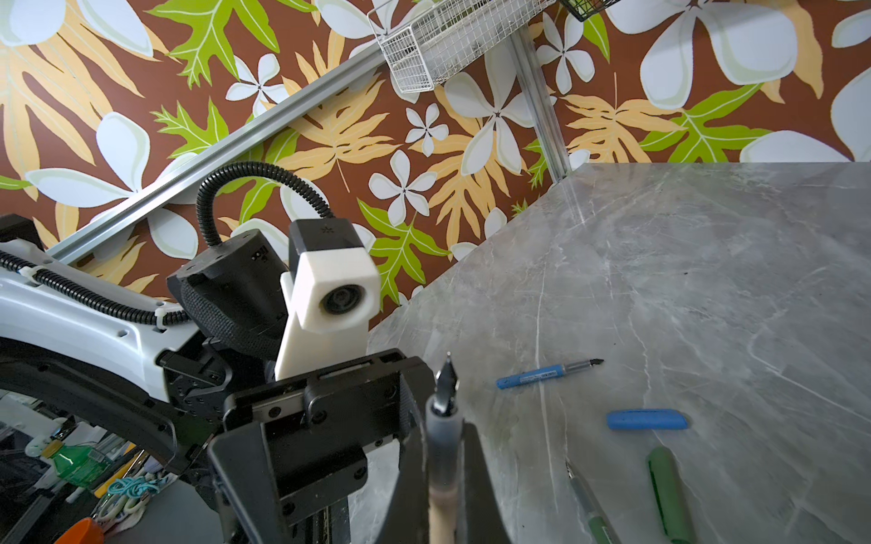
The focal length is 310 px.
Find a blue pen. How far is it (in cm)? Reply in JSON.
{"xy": [547, 374], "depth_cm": 34.9}
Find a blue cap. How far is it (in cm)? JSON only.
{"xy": [645, 420], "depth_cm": 26.4}
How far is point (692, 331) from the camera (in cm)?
30.9
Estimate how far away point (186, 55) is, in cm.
48.2
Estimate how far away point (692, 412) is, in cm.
25.9
